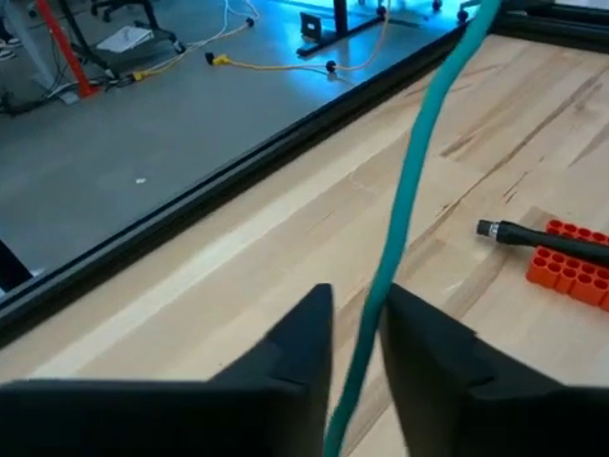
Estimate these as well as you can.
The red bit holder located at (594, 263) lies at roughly 23.2 centimetres from the camera.
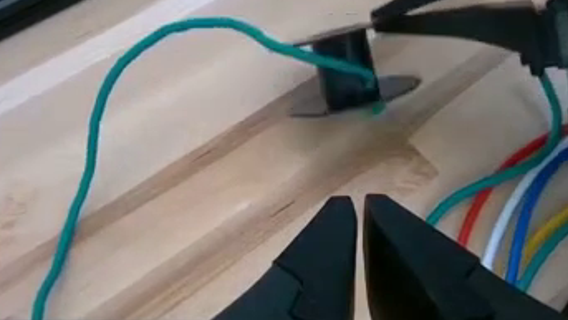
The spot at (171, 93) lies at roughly 30.2 centimetres from the camera.
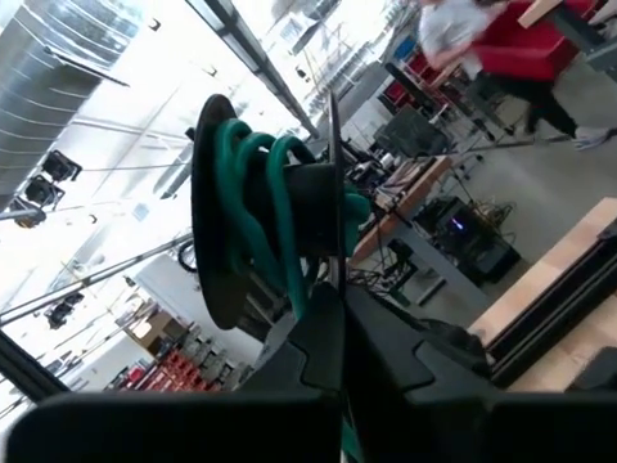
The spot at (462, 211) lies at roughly 251.0 centimetres from the camera.
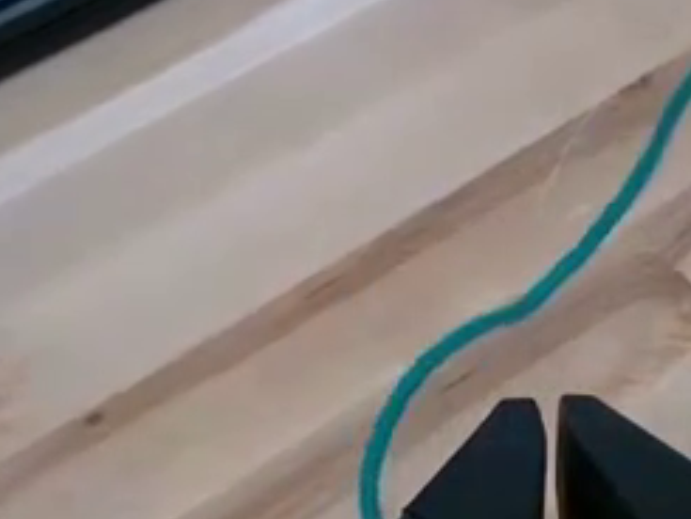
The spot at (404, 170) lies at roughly 29.9 centimetres from the camera.
